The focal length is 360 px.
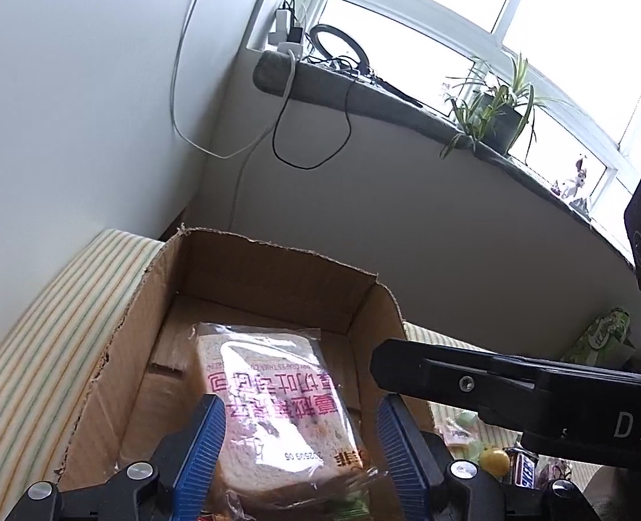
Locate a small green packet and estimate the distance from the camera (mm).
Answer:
[352, 510], 170 mm

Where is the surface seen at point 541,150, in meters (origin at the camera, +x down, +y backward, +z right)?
(-0.539, -1.358, 1.016)

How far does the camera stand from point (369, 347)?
0.881 ft

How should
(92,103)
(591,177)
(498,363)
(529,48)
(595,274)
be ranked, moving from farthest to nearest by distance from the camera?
(591,177) > (529,48) > (595,274) > (92,103) > (498,363)

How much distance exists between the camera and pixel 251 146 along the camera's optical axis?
646 millimetres

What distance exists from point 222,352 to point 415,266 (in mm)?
637

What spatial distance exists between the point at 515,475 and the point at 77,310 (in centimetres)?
38.0

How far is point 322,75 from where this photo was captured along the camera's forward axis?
588mm

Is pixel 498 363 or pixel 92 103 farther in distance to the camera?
pixel 92 103

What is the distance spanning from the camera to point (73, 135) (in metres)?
0.213

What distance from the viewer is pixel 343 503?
0.171 metres

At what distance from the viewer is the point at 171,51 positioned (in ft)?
1.038

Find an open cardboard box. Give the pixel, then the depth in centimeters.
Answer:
[118, 388], 15.2 centimeters

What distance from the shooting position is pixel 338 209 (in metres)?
0.709

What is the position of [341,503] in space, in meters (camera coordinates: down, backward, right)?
(0.139, -0.171, 0.014)

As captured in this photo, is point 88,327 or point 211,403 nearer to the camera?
point 211,403

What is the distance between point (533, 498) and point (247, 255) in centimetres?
24.1

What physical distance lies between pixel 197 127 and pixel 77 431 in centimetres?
52.3

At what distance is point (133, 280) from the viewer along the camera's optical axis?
0.906 ft
